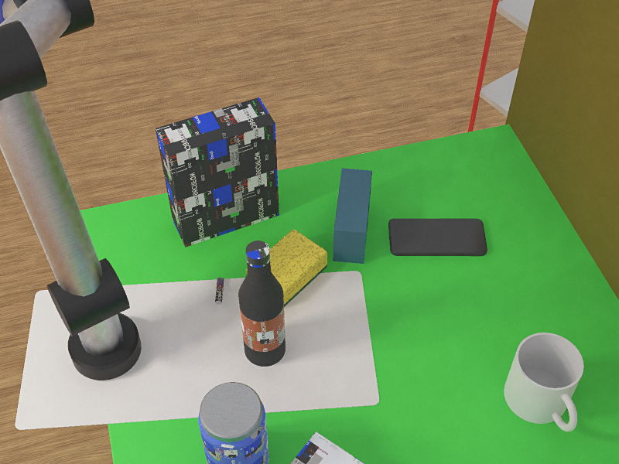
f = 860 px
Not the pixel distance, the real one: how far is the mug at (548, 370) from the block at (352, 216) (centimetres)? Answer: 36 centimeters
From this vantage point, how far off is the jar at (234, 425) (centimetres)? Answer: 102 centimeters
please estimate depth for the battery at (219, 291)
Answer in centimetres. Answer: 131 centimeters
